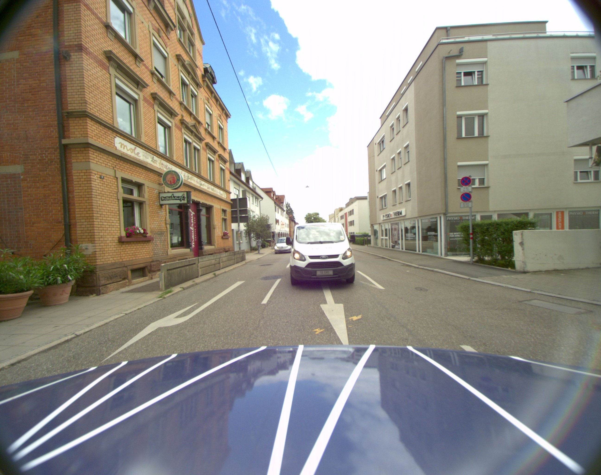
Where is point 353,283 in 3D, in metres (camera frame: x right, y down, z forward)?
(1.56, 1.32, 6.35)

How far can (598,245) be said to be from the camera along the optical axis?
6.86 metres

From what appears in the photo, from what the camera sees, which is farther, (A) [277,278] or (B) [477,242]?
(B) [477,242]

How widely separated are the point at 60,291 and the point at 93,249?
1283 millimetres

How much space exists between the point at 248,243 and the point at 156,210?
20.0m

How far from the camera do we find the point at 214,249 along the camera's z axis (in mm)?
13878

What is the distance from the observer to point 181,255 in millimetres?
10174

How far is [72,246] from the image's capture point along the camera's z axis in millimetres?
6028

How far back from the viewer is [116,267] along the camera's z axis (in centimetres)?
672

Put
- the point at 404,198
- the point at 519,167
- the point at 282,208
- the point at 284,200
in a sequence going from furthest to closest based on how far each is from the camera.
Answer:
the point at 284,200, the point at 282,208, the point at 404,198, the point at 519,167

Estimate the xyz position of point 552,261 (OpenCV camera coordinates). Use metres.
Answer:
(8.10, 0.70, 6.82)

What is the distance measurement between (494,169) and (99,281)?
17.9 m

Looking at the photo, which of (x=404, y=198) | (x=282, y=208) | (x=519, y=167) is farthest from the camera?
(x=282, y=208)

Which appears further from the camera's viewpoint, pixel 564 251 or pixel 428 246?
pixel 428 246

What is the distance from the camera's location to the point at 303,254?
599cm

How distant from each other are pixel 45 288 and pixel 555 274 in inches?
564

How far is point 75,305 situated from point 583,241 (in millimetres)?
15442

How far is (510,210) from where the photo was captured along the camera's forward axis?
11.5 metres

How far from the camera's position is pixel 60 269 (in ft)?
16.8

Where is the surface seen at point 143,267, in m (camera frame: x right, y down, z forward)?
(-5.85, 1.03, 7.82)

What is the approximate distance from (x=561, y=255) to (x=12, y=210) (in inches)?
659

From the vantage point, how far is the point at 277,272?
32.9 feet
